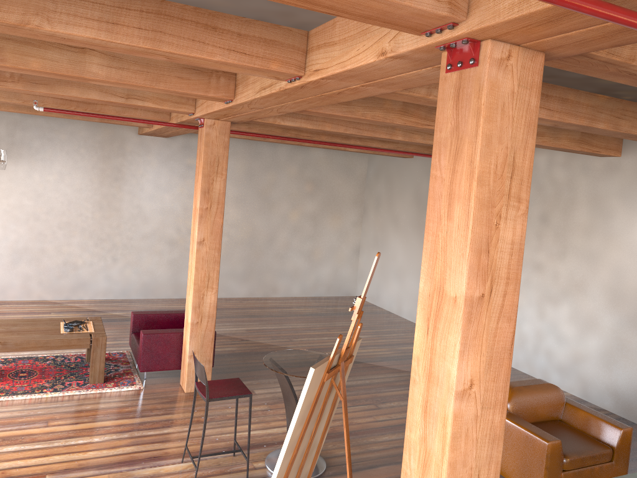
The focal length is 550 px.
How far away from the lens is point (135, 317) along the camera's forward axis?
709cm

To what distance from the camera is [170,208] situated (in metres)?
10.6

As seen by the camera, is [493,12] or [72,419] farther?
[72,419]

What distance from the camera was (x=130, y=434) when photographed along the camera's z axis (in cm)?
514

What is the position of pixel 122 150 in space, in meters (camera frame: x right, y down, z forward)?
(-3.60, -1.16, 10.10)

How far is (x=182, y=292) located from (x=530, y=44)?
9.62m

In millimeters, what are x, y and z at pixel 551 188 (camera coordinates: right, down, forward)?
(3270, -345, 7736)

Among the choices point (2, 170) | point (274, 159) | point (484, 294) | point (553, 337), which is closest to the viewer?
point (484, 294)

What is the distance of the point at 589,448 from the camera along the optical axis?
475 centimetres

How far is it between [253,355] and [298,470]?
4651 mm

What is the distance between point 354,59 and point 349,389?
493cm

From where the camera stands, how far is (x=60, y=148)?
9.66m

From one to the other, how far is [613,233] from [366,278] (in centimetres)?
599

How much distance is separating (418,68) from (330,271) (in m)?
9.70

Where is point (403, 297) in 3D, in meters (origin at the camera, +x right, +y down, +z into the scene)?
(1.67, 1.66, 10.83)

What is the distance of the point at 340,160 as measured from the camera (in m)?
12.0

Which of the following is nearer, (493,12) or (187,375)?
(493,12)

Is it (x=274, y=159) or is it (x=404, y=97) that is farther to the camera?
(x=274, y=159)

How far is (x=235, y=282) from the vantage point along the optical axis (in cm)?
1126

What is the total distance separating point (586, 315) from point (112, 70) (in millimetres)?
6304

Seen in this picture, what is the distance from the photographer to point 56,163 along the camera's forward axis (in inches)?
380

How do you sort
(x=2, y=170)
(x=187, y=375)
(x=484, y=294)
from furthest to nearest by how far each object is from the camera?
(x=2, y=170) → (x=187, y=375) → (x=484, y=294)

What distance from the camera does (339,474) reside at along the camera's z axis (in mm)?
4753
